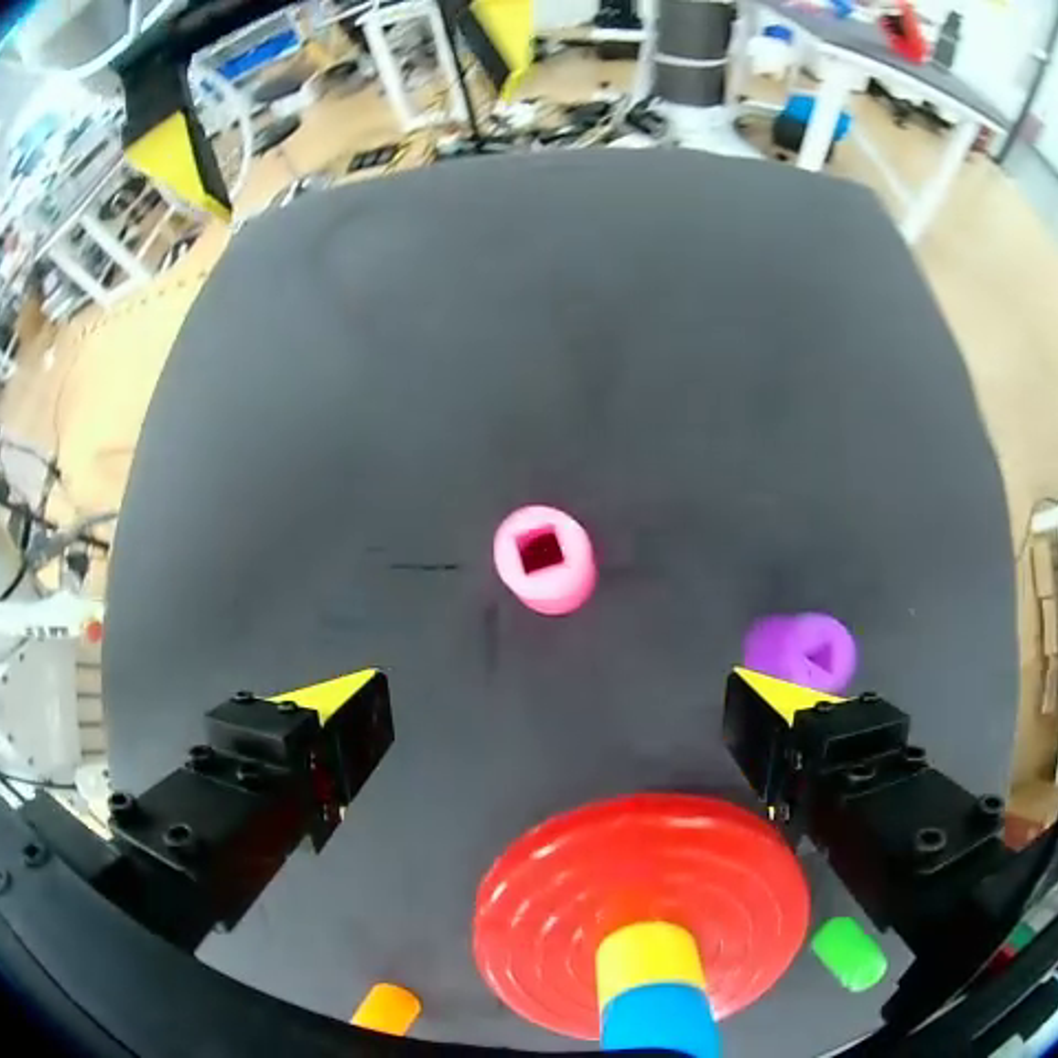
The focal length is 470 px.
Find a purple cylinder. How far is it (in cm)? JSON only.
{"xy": [799, 649], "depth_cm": 16.0}
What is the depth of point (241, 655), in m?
0.220
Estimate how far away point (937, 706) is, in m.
0.182
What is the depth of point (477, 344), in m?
0.258
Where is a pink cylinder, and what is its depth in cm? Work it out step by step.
Location: (543, 552)
Endpoints: (494, 559), (594, 559)
Apparent size = 594 - 494 = 100 px
Real size ≈ 3.7 cm
Distance = focal length × real size / apparent size = 470 × 3.7 / 100 = 17.4 cm
